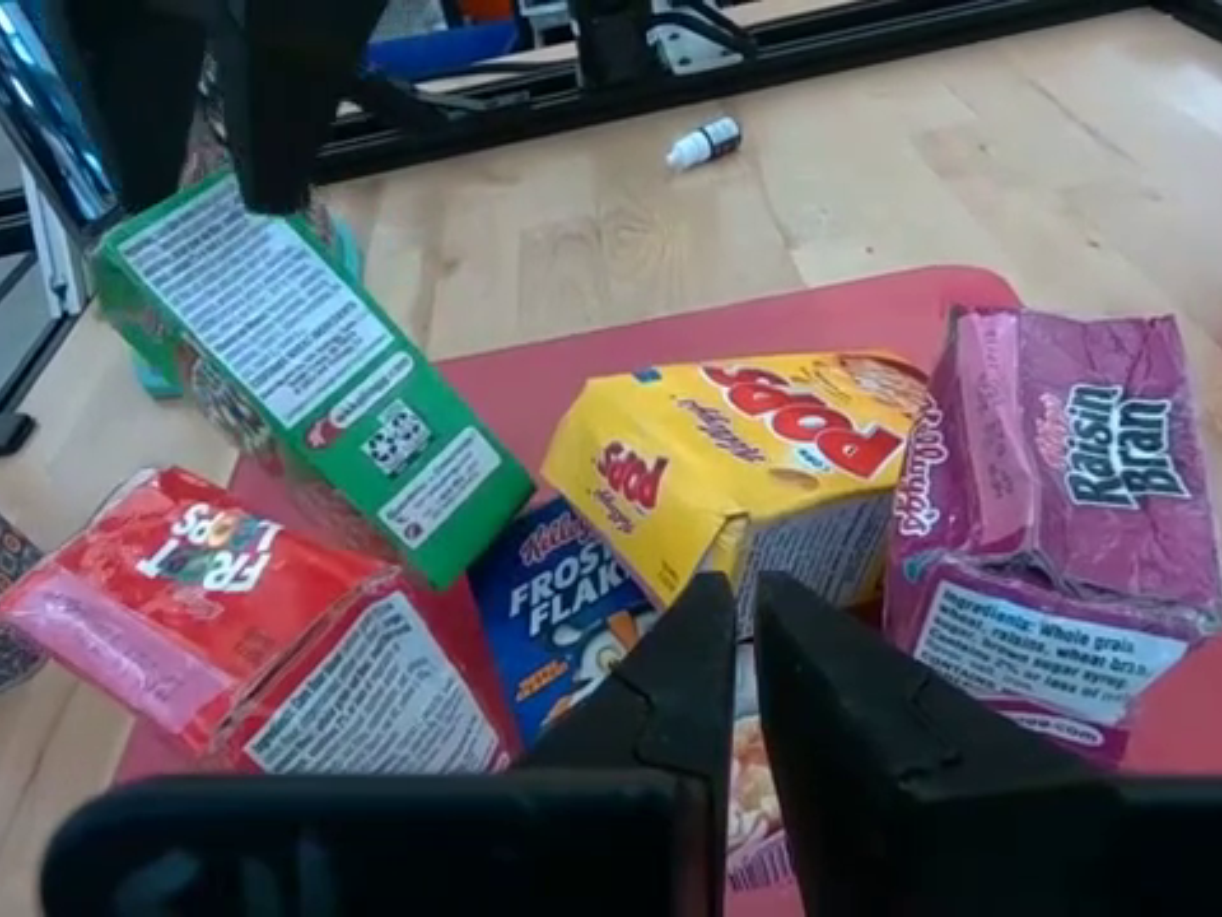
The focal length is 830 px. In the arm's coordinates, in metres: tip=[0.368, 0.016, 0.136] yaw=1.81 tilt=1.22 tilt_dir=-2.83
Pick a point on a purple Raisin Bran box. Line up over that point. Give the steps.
Purple Raisin Bran box: at (1060, 485)
Where the gripper would land: below the image
Gap right in the image: about 0.053 m
Gap up in the image: about 0.027 m
Image right, in the arm's axes = (cos(yaw), sin(yaw)) = (cos(1.81), sin(1.81)) = (-0.237, 0.972)
Image up, in the arm's axes = (-sin(yaw), cos(yaw)) = (-0.972, -0.237)
Move = gap right * image right + gap up * image up = 0.053 * (-0.237, 0.972) + 0.027 * (-0.972, -0.237) = (-0.039, 0.045) m
Target = tip + move = (0.368, 0.016) + (-0.039, 0.045) = (0.329, 0.061) m
Length of the move = sqrt((-0.039)^2 + 0.045^2) = 0.060 m
Already lined up (within 0.02 m)? 0.060 >= 0.02, so no
